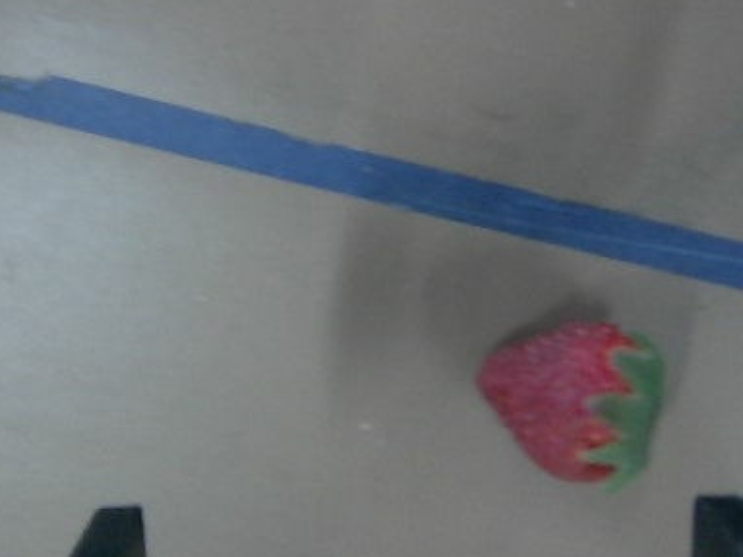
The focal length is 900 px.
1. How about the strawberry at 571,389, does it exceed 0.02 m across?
Yes.
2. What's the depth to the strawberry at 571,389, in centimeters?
Approximately 16.9 cm.
